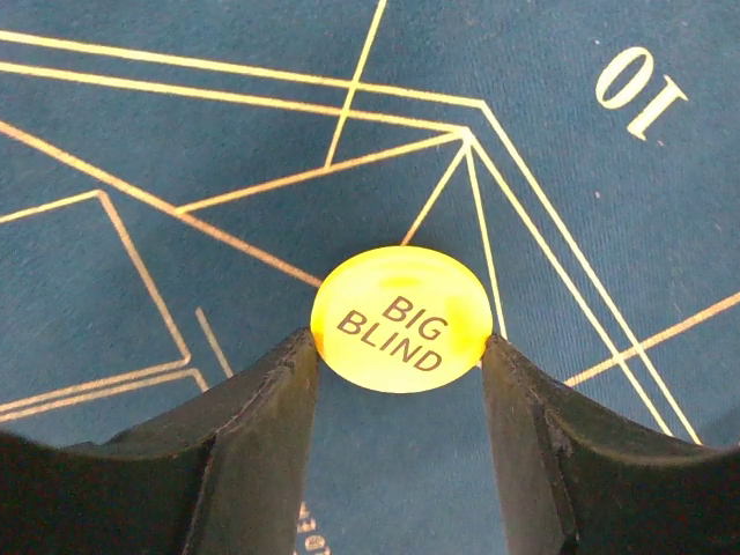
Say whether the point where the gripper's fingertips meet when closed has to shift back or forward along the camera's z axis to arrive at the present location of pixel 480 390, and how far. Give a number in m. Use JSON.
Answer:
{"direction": "forward", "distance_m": 0.021}

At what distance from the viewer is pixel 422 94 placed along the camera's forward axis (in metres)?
0.130

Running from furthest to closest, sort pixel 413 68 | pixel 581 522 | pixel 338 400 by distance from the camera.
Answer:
pixel 338 400 > pixel 413 68 > pixel 581 522

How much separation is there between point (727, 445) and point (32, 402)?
0.825 ft

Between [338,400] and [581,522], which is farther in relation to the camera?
[338,400]

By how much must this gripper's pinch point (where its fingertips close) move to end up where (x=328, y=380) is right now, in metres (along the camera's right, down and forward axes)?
(-0.022, 0.016, 0.021)

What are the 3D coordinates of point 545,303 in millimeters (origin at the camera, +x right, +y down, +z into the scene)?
(56, 8, 155)

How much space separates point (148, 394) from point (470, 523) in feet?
0.435

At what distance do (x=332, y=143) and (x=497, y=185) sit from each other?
0.047 meters

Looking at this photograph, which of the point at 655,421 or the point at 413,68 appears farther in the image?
the point at 655,421

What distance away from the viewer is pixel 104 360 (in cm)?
16.9

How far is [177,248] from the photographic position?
0.495ft

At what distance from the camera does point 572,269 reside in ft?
0.492

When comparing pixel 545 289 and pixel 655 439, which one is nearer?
pixel 655 439

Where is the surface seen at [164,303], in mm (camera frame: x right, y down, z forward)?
(-63, 8, 159)

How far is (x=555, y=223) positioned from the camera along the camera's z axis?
0.144m

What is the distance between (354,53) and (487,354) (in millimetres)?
86

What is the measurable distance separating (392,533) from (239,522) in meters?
0.141

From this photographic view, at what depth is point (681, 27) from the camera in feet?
0.396

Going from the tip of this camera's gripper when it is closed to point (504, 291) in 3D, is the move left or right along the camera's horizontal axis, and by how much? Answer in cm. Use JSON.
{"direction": "right", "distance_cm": 3.3}

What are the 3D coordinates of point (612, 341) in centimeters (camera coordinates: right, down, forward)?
(8.1, 2.1, 16.1)

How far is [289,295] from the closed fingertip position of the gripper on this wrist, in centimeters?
3.7

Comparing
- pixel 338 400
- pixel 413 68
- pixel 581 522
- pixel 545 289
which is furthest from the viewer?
pixel 338 400

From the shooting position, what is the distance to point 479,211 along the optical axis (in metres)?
0.143

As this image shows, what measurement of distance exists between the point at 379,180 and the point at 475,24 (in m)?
0.046

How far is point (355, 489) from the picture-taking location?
19.2 cm

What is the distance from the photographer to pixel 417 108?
0.132 metres
